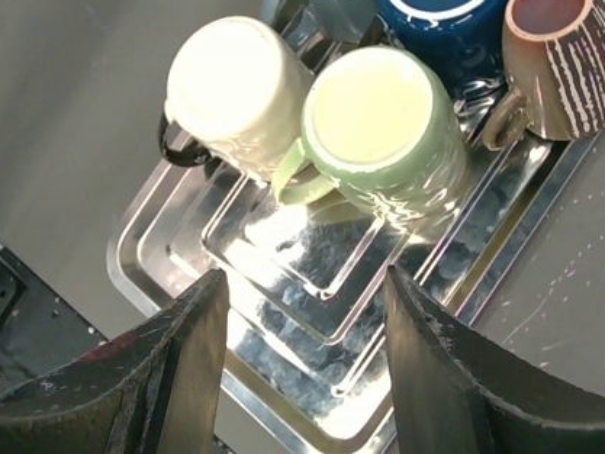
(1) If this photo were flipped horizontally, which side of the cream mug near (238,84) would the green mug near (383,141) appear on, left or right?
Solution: left
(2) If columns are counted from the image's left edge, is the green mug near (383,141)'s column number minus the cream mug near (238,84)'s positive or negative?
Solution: positive
